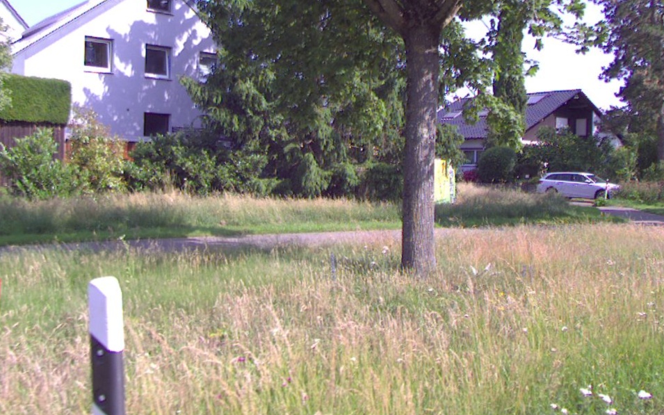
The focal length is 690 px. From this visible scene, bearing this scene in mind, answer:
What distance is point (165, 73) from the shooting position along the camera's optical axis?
1124 inches

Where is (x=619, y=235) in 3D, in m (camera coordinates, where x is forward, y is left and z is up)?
(11.17, -4.45, -0.40)

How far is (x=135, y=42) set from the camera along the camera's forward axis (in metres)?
27.3

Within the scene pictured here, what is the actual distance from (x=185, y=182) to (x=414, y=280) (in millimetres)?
15059

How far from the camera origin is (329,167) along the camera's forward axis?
22.5 m

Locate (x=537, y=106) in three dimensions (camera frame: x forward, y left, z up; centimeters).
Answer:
(5483, -1583, 763)

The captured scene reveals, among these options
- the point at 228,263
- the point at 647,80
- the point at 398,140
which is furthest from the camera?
the point at 647,80

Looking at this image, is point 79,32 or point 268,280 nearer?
point 268,280

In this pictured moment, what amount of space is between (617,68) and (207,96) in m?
27.6

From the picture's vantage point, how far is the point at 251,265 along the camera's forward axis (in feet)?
26.4

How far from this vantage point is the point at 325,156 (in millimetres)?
21822

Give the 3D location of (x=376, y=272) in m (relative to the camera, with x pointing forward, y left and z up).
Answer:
(8.08, -0.50, -0.72)

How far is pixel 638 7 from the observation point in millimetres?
37798

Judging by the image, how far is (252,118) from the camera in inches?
820

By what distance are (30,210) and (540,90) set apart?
51.8m

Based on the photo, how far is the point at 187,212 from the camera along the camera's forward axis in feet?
48.2

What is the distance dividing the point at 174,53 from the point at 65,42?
4701mm

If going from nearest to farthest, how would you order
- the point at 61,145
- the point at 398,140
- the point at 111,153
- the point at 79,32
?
1. the point at 111,153
2. the point at 61,145
3. the point at 398,140
4. the point at 79,32

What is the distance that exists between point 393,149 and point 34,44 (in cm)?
1366

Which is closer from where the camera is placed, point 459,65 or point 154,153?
point 459,65

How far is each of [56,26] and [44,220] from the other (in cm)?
1519

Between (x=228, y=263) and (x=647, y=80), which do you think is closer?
(x=228, y=263)

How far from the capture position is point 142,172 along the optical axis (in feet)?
68.6
